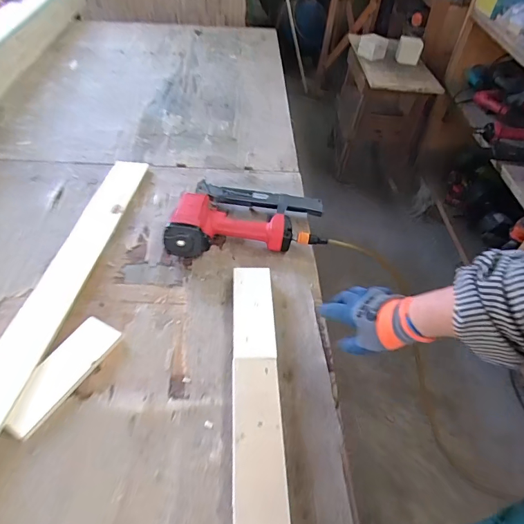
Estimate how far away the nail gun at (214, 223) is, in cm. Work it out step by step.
Edge pixels: (166, 225), (322, 214)
Physical size ≈ 34.2 cm
Size in pixels = √((322 - 166)² + (225 - 214)²) = 156 px
Focal length ≈ 400 px
Distance = focal length · physical size / size in pixels = 400 · 34.2 / 156 = 87.7 cm
